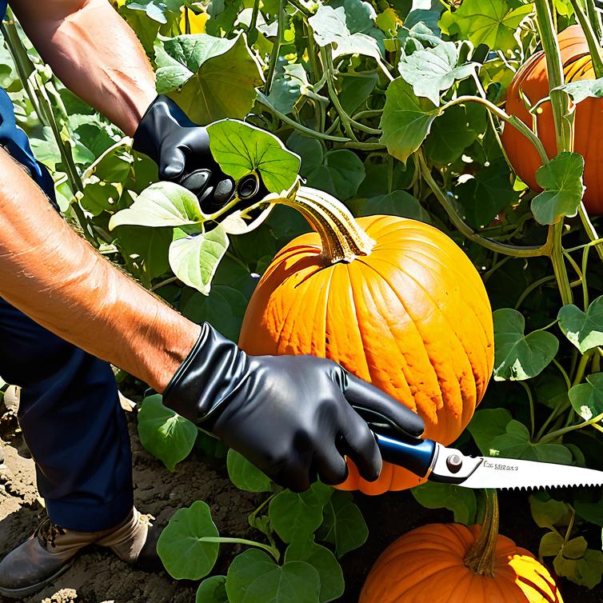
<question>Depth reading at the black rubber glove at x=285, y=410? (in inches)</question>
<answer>approximately 43.7 inches</answer>
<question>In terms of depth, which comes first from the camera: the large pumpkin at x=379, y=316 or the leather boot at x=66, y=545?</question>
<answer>the large pumpkin</answer>
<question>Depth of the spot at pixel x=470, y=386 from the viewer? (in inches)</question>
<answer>approximately 48.1 inches</answer>
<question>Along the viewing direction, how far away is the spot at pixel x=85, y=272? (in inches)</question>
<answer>approximately 41.8 inches</answer>
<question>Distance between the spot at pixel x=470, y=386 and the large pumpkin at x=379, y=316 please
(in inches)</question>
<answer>approximately 5.1 inches</answer>
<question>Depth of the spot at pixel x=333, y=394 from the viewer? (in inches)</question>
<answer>approximately 43.8 inches</answer>
